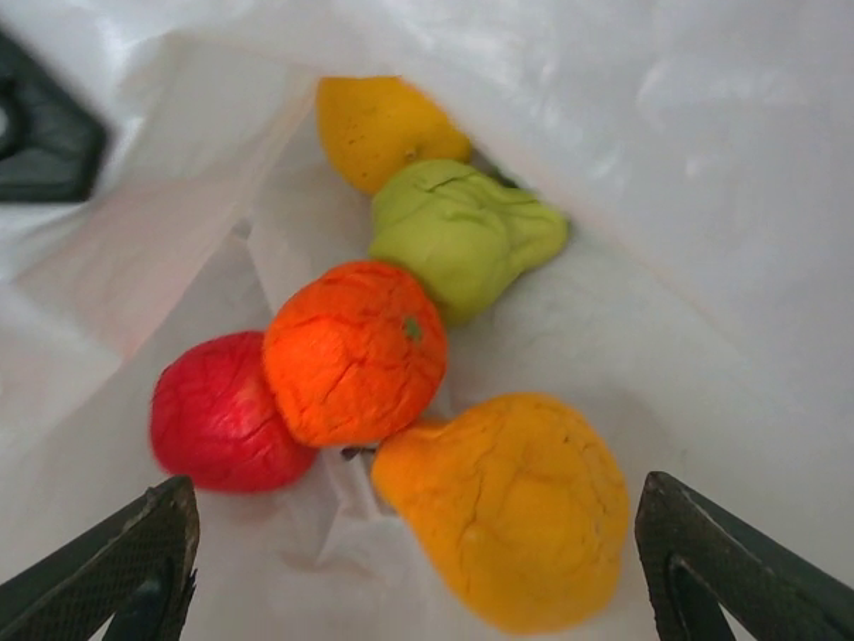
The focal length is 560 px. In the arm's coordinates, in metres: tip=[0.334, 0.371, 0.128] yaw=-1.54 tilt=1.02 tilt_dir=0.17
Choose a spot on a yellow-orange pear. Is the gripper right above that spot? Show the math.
Yellow-orange pear: at (512, 510)
Going straight down, the gripper lands at: (470, 551)
Error right in the image ~ 0.011 m
Error up in the image ~ 0.009 m
Image right, in the arm's axes = (cos(yaw), sin(yaw)) = (cos(-1.54), sin(-1.54)) = (0.031, -1.000)
Image up, in the arm's axes = (-sin(yaw), cos(yaw)) = (1.000, 0.031)
Move = error right * image right + error up * image up = 0.011 * (0.031, -1.000) + 0.009 * (1.000, 0.031) = (0.009, -0.011) m
New position = tip + move = (0.334, 0.371) + (0.009, -0.011) = (0.343, 0.360) m
Length of the move = sqrt(0.009**2 + (-0.011)**2) = 0.014 m
Lined up (within 0.02 m)? 0.014 < 0.02, so yes
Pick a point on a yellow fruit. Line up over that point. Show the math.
Yellow fruit: at (376, 129)
Going straight down, the gripper lands at: (470, 551)
Error right in the image ~ -0.030 m
Error up in the image ~ 0.165 m
Image right, in the arm's axes = (cos(yaw), sin(yaw)) = (cos(-1.54), sin(-1.54)) = (0.031, -1.000)
Image up, in the arm's axes = (-sin(yaw), cos(yaw)) = (1.000, 0.031)
Move = error right * image right + error up * image up = -0.030 * (0.031, -1.000) + 0.165 * (1.000, 0.031) = (0.164, 0.035) m
New position = tip + move = (0.334, 0.371) + (0.164, 0.035) = (0.498, 0.406) m
Length of the move = sqrt(0.164**2 + 0.035**2) = 0.168 m
Lined up already (within 0.02 m)? 0.168 >= 0.02, so no
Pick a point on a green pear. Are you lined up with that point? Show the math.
Green pear: at (465, 235)
Going straight down, the gripper lands at: (470, 551)
Error right in the image ~ 0.003 m
Error up in the image ~ 0.107 m
Image right, in the arm's axes = (cos(yaw), sin(yaw)) = (cos(-1.54), sin(-1.54)) = (0.031, -1.000)
Image up, in the arm's axes = (-sin(yaw), cos(yaw)) = (1.000, 0.031)
Move = error right * image right + error up * image up = 0.003 * (0.031, -1.000) + 0.107 * (1.000, 0.031) = (0.107, 0.000) m
New position = tip + move = (0.334, 0.371) + (0.107, 0.000) = (0.441, 0.371) m
Length of the move = sqrt(0.107**2 + 0.000**2) = 0.107 m
Lined up (within 0.02 m)? 0.107 >= 0.02, so no
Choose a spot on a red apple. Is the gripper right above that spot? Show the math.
Red apple: at (222, 416)
Going straight down, the gripper lands at: (470, 551)
Error right in the image ~ -0.082 m
Error up in the image ~ 0.044 m
Image right, in the arm's axes = (cos(yaw), sin(yaw)) = (cos(-1.54), sin(-1.54)) = (0.031, -1.000)
Image up, in the arm's axes = (-sin(yaw), cos(yaw)) = (1.000, 0.031)
Move = error right * image right + error up * image up = -0.082 * (0.031, -1.000) + 0.044 * (1.000, 0.031) = (0.041, 0.083) m
New position = tip + move = (0.334, 0.371) + (0.041, 0.083) = (0.375, 0.454) m
Length of the move = sqrt(0.041**2 + 0.083**2) = 0.093 m
Lined up (within 0.02 m)? 0.093 >= 0.02, so no
